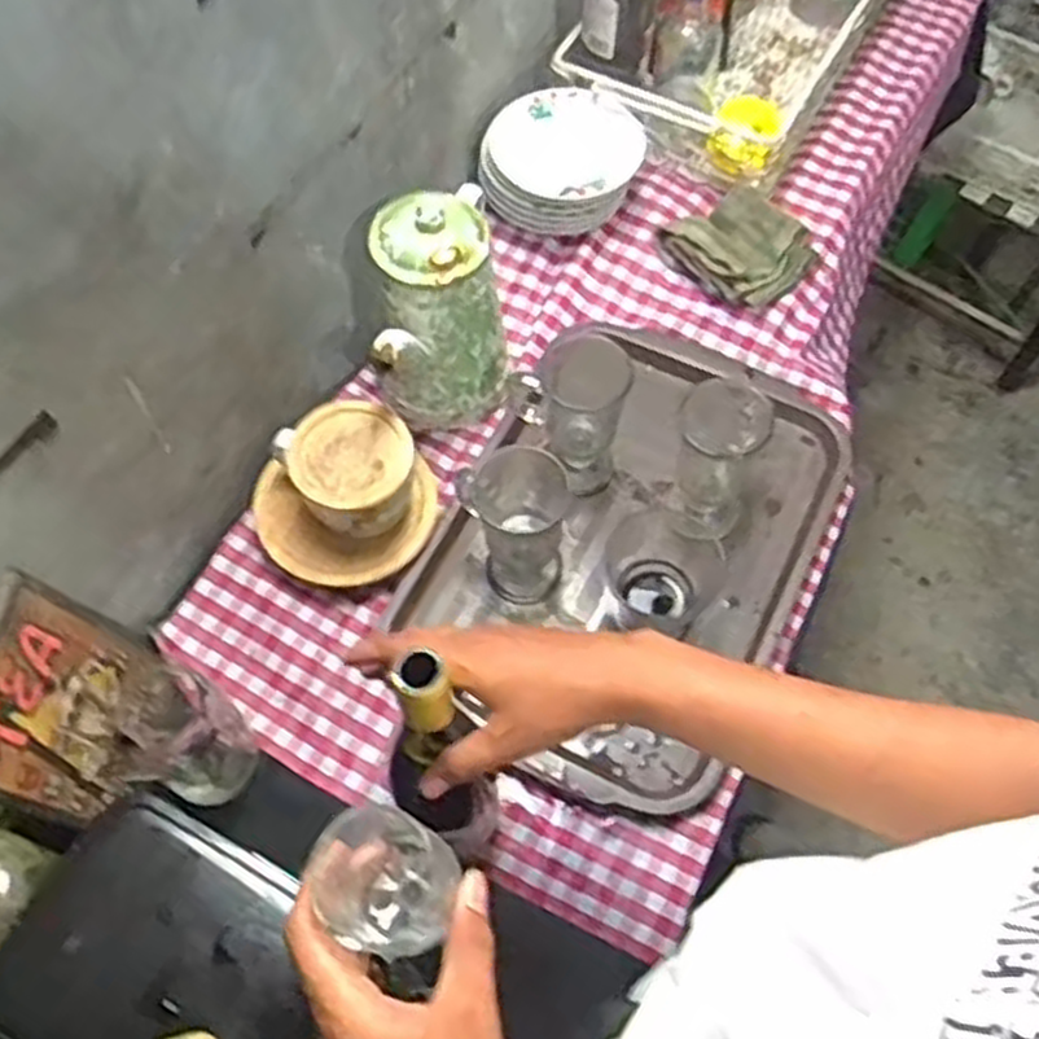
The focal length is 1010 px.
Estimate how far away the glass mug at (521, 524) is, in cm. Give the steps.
Edge pixels: (514, 444), (514, 603)
Real size ≈ 13.0 cm
Size in pixels = 603 − 444 = 159 px
Depth = focal length × real size / size in pixels = 1010 × 13.0 / 159 = 82.6 cm
